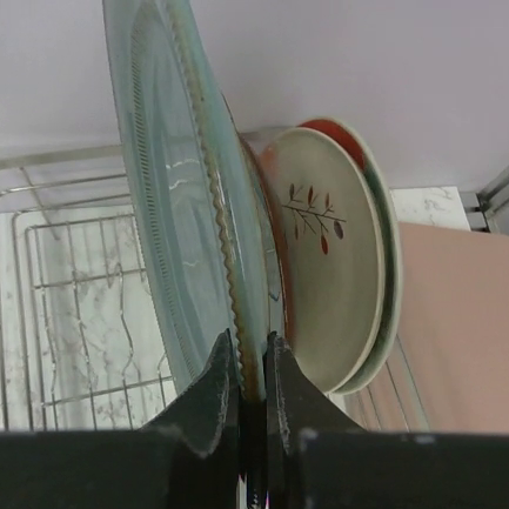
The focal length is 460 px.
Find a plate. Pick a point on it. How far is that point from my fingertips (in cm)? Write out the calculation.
Where the fingertips would meet: at (255, 347), depth ~ 14.9 cm
Plate: at (332, 232), depth ~ 33.1 cm
Forward = object depth - fingertip depth = 33.1 - 14.9 = 18.2 cm
Right of the fingertips ~ 5.3 cm
Down from the fingertips ~ -5.7 cm
Distance = sqrt(forward**2 + right**2 + down**2) = sqrt(18.2**2 + 5.3**2 + (-5.7)**2) = 19.8 cm
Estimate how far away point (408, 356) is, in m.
0.468
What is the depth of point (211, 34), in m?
0.306
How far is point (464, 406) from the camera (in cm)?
46.4
